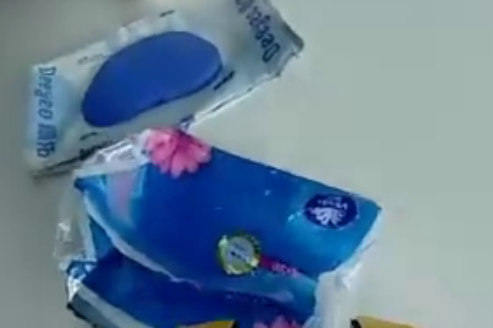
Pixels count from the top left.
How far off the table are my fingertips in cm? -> 4.6 centimetres
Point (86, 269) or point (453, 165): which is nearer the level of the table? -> point (453, 165)
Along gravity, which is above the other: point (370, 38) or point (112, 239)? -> point (112, 239)
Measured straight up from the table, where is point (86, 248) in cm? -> 3.7 centimetres
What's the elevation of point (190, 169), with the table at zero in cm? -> 3.6 centimetres
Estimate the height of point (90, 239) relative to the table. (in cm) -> 3.8 centimetres
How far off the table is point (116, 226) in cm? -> 3.6 centimetres
